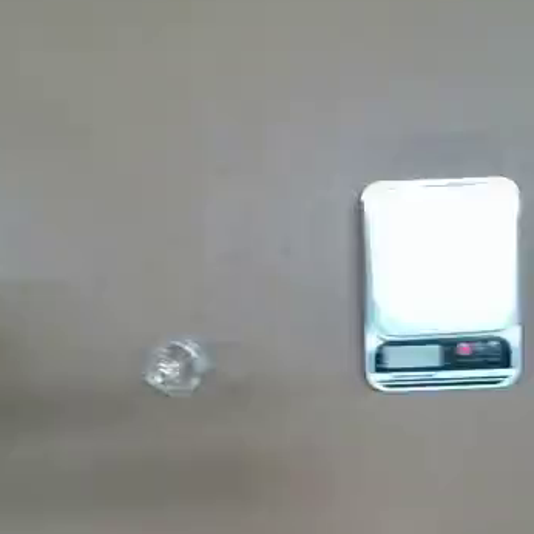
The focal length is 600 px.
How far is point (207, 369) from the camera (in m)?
0.614
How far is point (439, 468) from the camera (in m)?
0.620
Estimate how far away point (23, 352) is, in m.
0.614
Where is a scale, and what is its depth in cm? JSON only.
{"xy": [442, 284], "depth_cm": 56.9}
